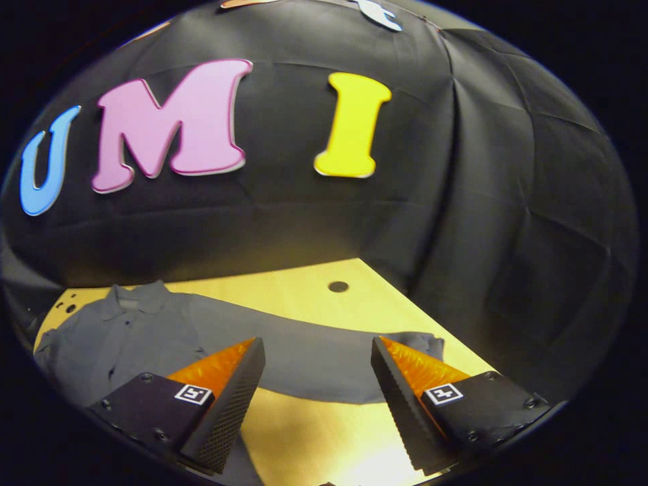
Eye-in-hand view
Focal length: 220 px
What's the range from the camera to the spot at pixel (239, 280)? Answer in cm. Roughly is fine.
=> Depth: 56 centimetres.
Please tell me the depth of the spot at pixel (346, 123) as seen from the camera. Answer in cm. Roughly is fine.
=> Depth: 42 centimetres.
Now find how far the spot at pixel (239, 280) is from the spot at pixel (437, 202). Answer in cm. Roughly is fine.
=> Somewhere around 65 centimetres.
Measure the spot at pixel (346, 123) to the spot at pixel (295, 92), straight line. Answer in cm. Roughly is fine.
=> Straight line: 14 centimetres.
